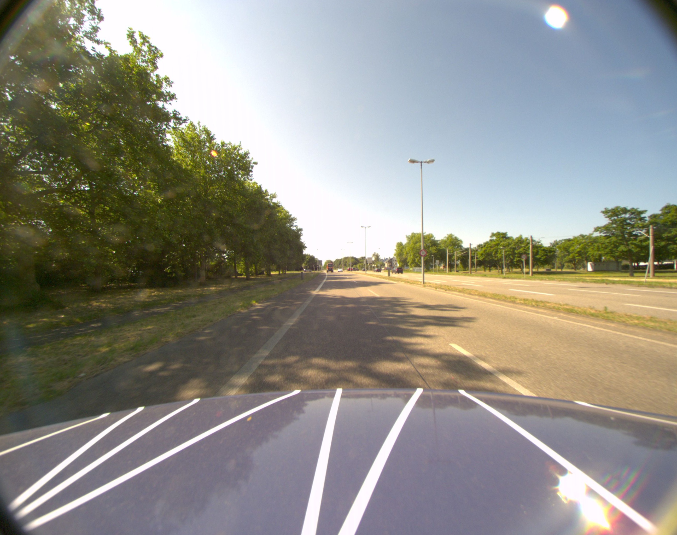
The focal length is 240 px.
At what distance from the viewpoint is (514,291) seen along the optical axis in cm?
1554

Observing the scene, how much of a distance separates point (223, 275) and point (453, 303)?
49.8m

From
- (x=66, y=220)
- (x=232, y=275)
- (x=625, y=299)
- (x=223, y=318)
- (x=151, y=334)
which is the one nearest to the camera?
(x=151, y=334)

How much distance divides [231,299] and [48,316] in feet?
24.4

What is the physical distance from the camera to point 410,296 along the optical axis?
43.1ft

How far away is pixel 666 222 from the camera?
126ft

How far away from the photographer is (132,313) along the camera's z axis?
449 inches

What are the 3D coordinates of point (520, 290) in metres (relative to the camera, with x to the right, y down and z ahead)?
(12.58, 1.40, 16.50)

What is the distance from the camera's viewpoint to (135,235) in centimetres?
1190

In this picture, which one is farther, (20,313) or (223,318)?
(20,313)

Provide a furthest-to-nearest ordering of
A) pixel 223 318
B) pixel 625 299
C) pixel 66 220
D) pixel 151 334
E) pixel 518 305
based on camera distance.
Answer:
pixel 66 220
pixel 625 299
pixel 518 305
pixel 223 318
pixel 151 334

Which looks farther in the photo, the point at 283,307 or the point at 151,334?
the point at 283,307

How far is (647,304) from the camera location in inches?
405

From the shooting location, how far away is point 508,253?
178 feet

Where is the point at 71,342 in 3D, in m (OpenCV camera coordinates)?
(-7.16, 1.94, 6.34)

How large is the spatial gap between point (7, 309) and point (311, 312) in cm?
1679

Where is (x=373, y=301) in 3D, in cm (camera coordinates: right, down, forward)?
(166, 150, 1162)

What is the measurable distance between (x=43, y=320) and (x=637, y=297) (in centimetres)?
2819

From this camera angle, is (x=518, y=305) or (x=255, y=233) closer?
(x=518, y=305)

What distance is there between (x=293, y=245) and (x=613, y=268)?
3753 inches

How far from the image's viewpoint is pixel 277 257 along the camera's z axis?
3770 cm

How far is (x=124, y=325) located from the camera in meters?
8.95

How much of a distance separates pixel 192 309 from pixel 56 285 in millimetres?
28384
